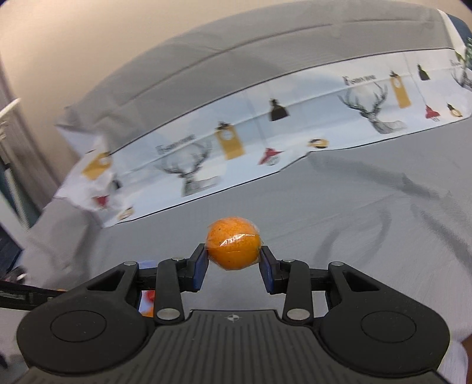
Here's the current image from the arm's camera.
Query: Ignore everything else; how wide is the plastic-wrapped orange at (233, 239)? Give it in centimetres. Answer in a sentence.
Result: It's about 3.4 centimetres across.
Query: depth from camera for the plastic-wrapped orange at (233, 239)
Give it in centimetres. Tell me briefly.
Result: Roughly 12.8 centimetres.
